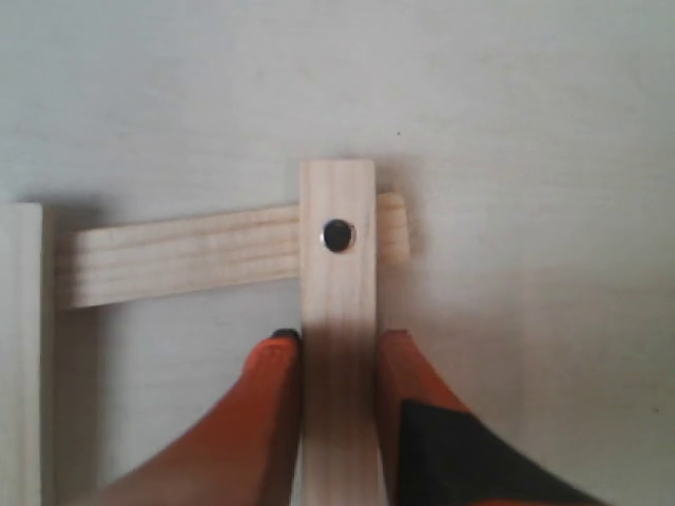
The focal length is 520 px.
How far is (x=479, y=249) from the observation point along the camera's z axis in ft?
0.454

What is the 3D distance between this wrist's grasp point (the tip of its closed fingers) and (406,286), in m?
0.029

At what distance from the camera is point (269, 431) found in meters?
0.075

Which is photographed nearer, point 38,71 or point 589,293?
point 38,71

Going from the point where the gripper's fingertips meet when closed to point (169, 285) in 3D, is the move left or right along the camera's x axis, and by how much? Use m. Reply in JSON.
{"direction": "left", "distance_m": 0.040}

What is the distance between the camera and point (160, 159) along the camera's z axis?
0.414 feet

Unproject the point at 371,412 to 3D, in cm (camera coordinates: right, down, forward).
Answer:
(0.6, 2.9, 8.2)

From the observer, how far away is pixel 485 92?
0.136 meters

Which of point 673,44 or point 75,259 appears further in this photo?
point 673,44

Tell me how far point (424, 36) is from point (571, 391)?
10.4cm

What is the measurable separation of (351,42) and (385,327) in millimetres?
73

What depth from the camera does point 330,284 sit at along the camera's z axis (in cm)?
11.4

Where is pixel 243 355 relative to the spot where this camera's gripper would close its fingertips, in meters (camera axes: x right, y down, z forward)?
(-0.025, 0.000, 0.010)

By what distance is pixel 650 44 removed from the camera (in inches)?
5.58

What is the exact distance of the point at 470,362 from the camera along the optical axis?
0.140m

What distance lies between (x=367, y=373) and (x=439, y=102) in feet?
0.245

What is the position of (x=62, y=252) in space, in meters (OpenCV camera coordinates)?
(-0.061, 0.005, 0.117)

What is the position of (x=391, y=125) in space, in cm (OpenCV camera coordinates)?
(1.4, -2.7, 13.3)

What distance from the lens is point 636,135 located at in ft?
0.468

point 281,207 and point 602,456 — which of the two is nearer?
point 281,207

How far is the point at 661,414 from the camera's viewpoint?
5.86 inches

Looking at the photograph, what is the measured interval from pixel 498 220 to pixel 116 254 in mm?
96

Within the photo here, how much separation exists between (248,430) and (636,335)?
0.121m

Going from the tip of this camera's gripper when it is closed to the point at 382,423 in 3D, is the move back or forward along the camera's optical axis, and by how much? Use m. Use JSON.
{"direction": "back", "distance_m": 0.041}
